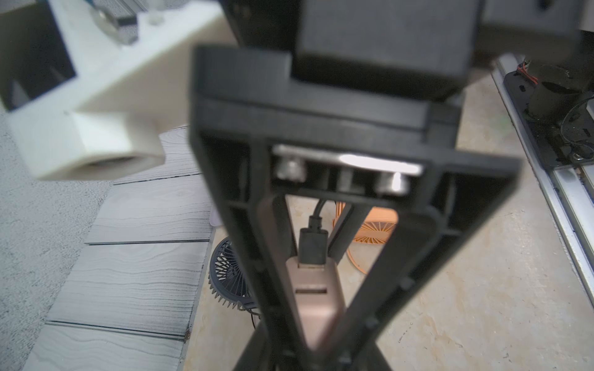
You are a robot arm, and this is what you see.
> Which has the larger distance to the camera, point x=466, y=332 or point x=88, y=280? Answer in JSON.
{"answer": "point x=88, y=280"}
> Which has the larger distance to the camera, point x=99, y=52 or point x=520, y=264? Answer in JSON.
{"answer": "point x=520, y=264"}
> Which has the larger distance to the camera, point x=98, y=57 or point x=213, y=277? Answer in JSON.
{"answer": "point x=213, y=277"}
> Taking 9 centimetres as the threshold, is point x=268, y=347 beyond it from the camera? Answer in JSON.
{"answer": false}
